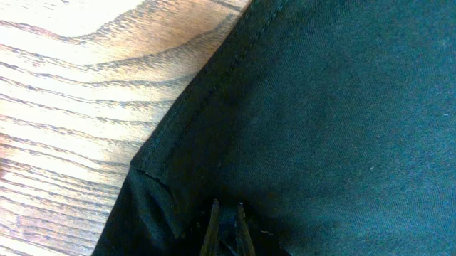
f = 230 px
Input: how much distance between gripper fingers and the stitched hem at (192, 99)
Report lengths in inches. Answer in JSON.
Output: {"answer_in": 1.8}
